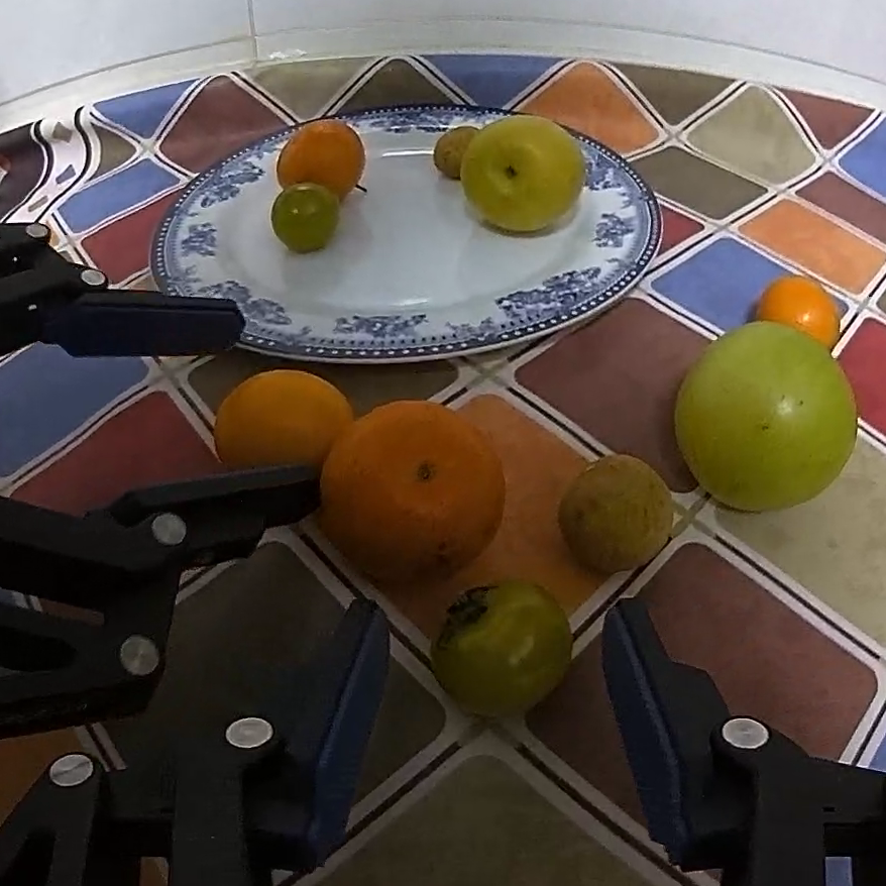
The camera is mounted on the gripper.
To crop away whatever lies beyond the large yellow-green fruit at 764,406, on the side opposite the orange fruit at 411,483, which edge of the image would you trim, left or right?
right
If I stand where the camera is, which way do I move my hand to go from the large yellow-green fruit at 764,406 to the orange fruit at 411,483, right or left?
left
